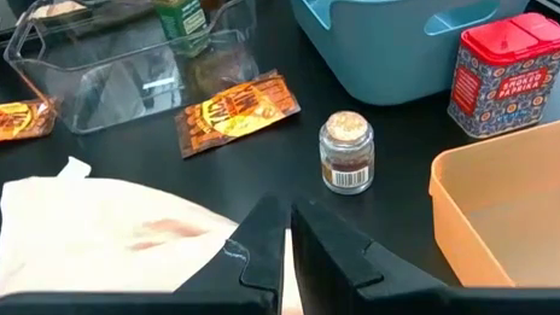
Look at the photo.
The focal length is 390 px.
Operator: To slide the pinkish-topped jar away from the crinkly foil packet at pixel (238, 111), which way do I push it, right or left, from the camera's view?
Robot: right
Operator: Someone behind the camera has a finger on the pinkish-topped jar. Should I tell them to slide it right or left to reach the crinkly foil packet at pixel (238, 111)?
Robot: left
